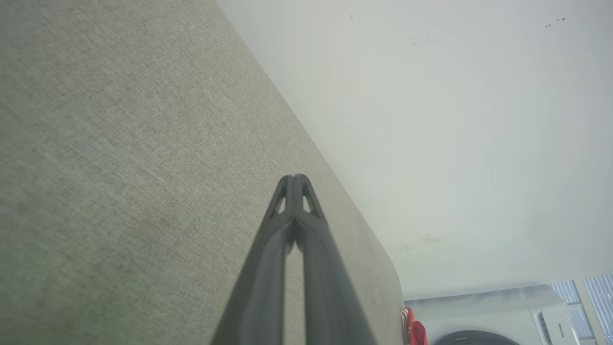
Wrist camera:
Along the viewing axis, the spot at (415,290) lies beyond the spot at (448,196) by 40 centimetres.
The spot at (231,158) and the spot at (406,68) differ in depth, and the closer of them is the spot at (231,158).
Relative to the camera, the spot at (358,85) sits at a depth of 56 centimetres.
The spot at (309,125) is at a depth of 65 centimetres.
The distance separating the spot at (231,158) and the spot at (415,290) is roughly 128 centimetres.
